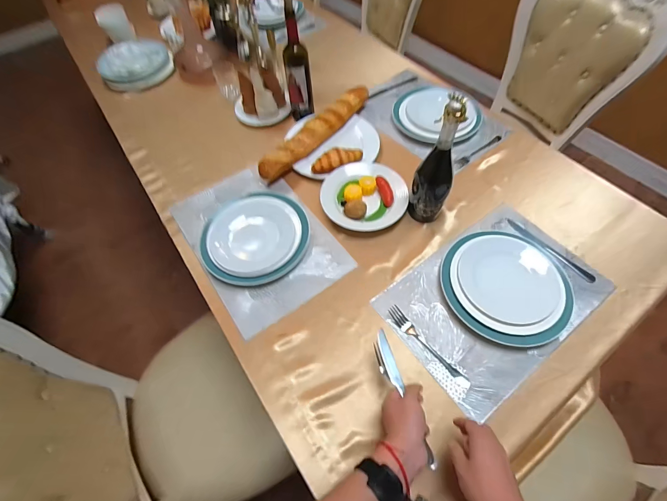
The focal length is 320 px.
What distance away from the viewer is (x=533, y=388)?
608 mm

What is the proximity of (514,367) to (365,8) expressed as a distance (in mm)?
1960

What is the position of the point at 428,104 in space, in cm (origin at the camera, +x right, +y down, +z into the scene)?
(29.9, -45.9, 100.8)

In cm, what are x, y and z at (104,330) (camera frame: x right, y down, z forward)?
(-112.6, 39.4, 157.6)

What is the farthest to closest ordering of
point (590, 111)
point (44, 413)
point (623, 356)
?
point (623, 356) → point (590, 111) → point (44, 413)

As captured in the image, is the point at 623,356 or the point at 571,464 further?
the point at 623,356

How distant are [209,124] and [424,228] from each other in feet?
2.38

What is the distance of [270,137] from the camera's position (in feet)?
3.73

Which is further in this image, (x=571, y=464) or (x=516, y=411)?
(x=571, y=464)

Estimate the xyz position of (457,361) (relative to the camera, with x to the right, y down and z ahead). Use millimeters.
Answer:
(249, 222, 646)

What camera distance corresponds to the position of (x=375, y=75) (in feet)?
3.90

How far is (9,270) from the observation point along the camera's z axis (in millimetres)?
1347

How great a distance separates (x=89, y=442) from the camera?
0.66m

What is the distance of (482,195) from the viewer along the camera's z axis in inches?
33.79

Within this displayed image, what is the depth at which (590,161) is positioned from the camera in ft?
6.75

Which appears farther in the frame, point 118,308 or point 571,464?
point 118,308

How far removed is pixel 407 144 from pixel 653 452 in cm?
159.6

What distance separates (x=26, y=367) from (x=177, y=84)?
97.8 cm

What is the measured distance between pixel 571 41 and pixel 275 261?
4.276 ft

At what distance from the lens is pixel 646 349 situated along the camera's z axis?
1580 millimetres

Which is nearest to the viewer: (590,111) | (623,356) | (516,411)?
(516,411)

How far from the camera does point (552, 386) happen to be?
600 millimetres

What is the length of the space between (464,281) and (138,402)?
3.124 feet
